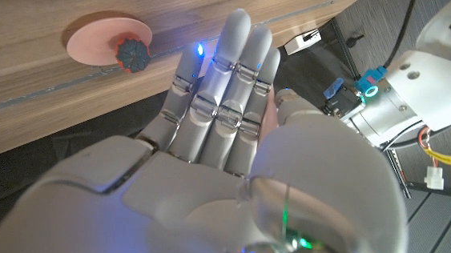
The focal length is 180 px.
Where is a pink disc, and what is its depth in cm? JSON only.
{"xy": [93, 42], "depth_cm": 21.8}
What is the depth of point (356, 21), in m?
1.505
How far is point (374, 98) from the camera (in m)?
0.186
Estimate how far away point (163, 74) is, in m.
0.446
